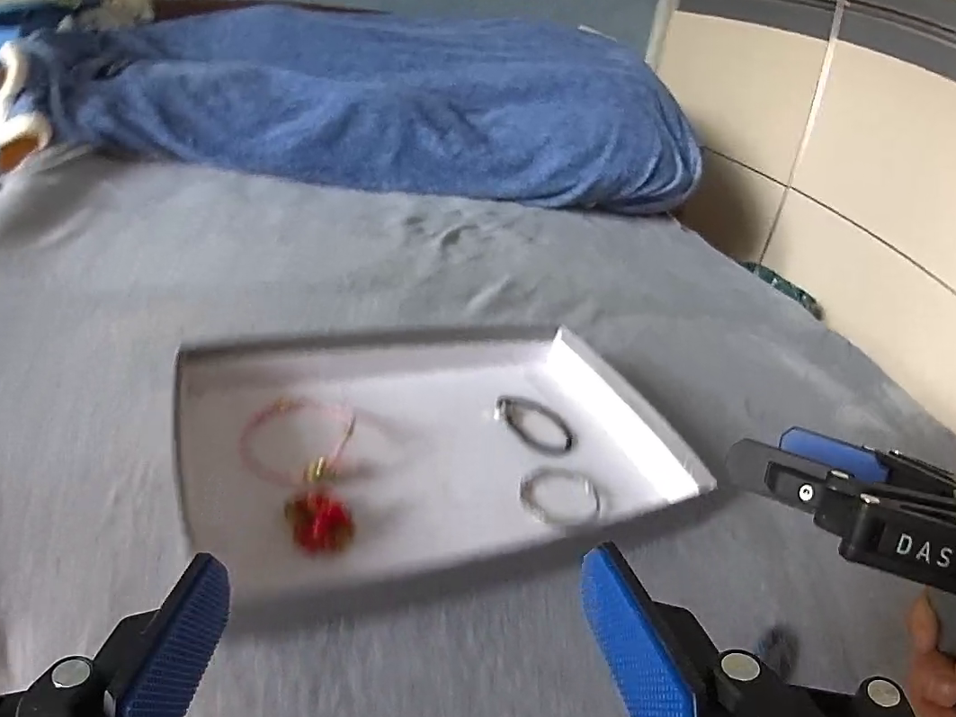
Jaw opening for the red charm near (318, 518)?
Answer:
About 31 mm.
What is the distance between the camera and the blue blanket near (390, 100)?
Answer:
Estimated at 880 mm.
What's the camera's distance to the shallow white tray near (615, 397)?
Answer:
Close to 380 mm.
